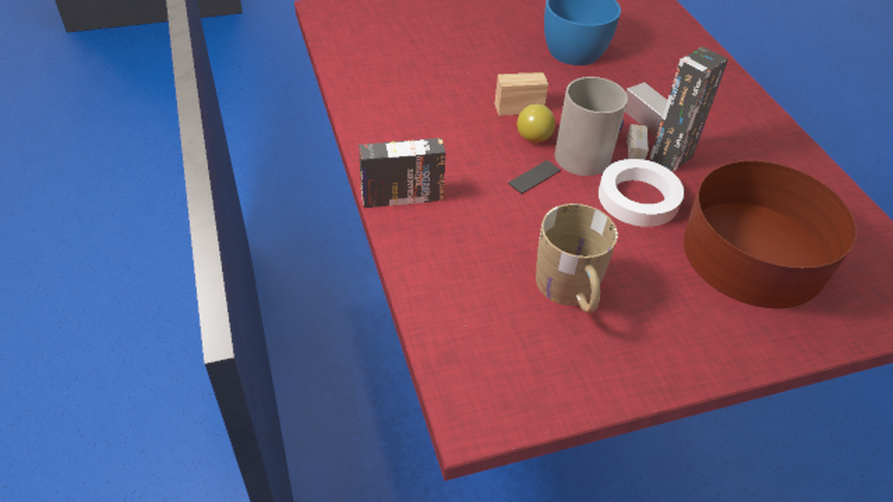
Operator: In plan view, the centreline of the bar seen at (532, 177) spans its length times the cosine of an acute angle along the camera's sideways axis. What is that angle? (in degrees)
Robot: 41
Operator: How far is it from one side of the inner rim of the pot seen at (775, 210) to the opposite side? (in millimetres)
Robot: 190
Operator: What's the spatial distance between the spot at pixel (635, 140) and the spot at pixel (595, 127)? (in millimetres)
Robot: 117
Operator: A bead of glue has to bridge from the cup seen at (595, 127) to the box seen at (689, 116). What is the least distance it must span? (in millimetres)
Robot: 59
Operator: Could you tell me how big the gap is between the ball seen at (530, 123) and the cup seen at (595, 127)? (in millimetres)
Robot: 11
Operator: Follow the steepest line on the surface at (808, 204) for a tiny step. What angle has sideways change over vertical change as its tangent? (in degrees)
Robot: 3
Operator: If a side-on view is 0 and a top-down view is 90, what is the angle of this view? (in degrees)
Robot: 47
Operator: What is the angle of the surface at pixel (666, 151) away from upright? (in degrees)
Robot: 0
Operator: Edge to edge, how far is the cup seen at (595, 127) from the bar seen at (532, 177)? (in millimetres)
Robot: 8
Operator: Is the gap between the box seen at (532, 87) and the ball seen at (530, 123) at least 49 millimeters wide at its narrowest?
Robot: No.
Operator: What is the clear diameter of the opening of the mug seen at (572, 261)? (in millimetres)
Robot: 84
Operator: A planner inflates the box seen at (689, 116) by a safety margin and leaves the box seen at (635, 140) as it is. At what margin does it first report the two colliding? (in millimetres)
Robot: 8
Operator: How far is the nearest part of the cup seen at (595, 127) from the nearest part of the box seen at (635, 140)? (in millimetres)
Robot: 26
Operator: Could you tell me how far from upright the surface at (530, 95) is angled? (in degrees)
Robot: 0
